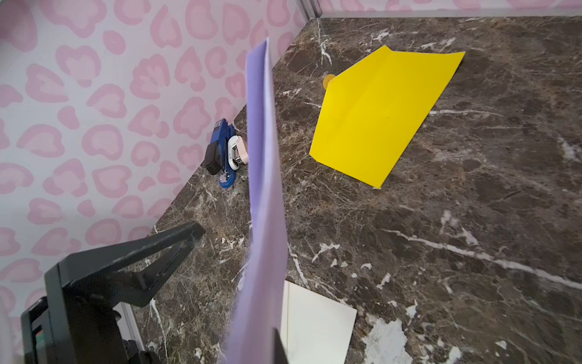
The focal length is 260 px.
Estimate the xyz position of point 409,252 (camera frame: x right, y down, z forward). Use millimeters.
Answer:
(133, 76, 320)

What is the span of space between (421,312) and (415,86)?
29.2cm

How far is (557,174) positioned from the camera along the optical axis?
0.986 feet

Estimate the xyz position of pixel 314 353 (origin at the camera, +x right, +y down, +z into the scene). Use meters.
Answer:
(0.025, 0.188, 0.309)

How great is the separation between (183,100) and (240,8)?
21.6 centimetres

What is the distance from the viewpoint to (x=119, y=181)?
527mm

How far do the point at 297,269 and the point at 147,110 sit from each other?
421 millimetres

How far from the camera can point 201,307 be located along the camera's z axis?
407 mm

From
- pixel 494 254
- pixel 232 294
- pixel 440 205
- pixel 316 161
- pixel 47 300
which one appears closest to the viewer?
pixel 47 300

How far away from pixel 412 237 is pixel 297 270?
14.9 cm

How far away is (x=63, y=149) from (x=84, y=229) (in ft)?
0.547

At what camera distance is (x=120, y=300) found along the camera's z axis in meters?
0.145

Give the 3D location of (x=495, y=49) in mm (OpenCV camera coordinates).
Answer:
(270, -165, 397)

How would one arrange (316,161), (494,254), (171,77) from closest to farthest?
1. (494,254)
2. (316,161)
3. (171,77)

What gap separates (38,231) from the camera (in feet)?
1.501

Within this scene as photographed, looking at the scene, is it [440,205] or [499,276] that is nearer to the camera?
[499,276]

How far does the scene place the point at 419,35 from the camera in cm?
46.8

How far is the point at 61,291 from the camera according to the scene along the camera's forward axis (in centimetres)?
11.6

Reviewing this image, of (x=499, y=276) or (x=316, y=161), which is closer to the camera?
(x=499, y=276)

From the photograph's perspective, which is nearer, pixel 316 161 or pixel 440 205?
pixel 440 205

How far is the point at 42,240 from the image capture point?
0.467m

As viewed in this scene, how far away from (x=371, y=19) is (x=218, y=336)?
1.935 ft

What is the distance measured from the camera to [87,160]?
0.475 metres
